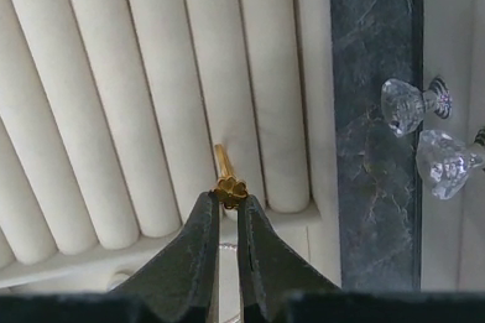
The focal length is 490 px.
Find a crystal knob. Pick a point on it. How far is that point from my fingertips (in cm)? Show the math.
Where the fingertips would meet: pixel (230, 203), depth ≈ 14.9 cm
Crystal knob: pixel (405, 104), depth ≈ 14.9 cm
Forward = object depth − fingertip depth = 14.9 − 14.9 = 0.0 cm
Right of the fingertips ≈ 5.4 cm
Down from the fingertips ≈ -3.0 cm
Total distance = √(forward² + right² + down²) = √(0.0² + 5.4² + (-3.0)²) = 6.2 cm
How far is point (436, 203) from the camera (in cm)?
18.0
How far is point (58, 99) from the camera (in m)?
0.144
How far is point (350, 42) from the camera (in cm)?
16.3
